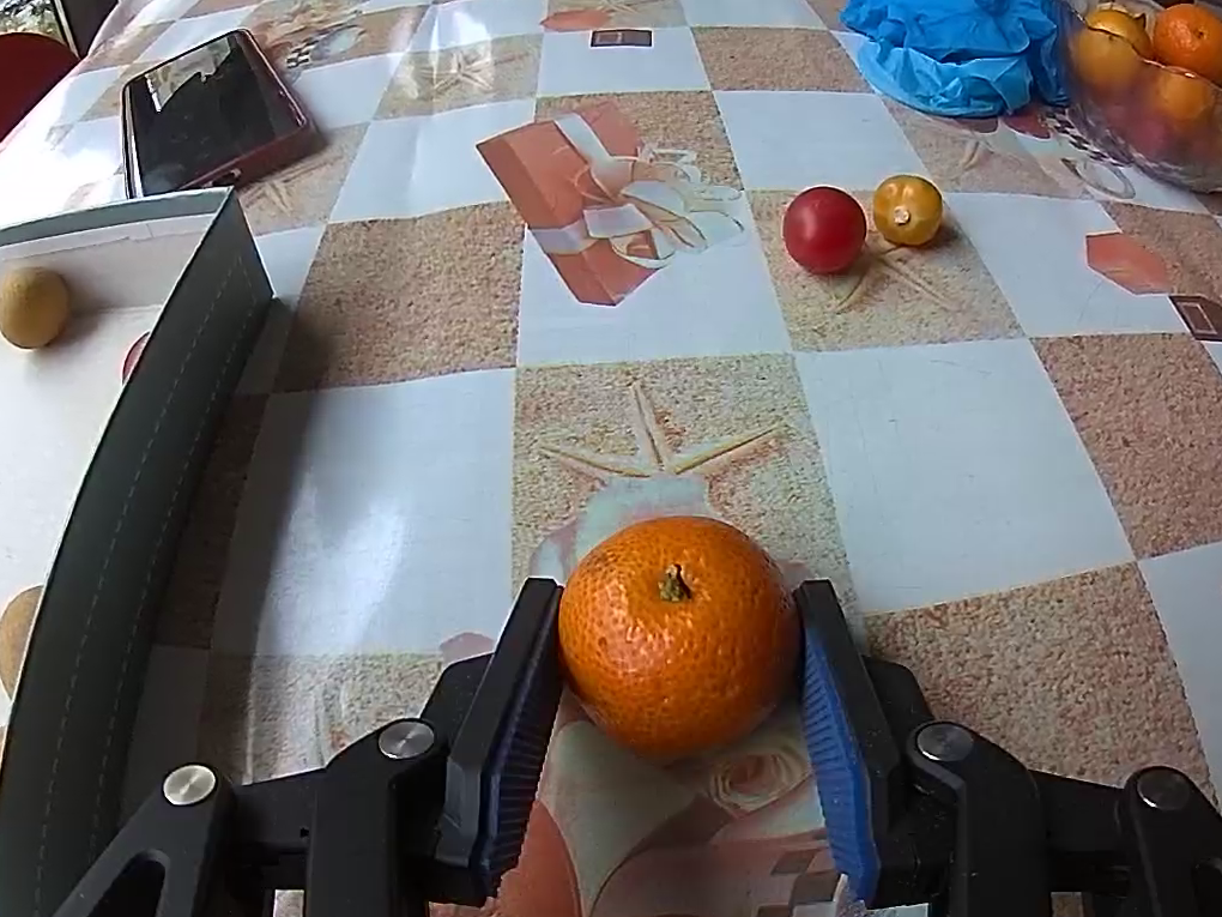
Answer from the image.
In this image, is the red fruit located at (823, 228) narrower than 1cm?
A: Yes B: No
B

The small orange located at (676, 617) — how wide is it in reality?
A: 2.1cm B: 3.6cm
B

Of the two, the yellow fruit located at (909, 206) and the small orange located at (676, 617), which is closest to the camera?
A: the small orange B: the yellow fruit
A

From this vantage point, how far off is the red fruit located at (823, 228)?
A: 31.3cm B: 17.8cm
B

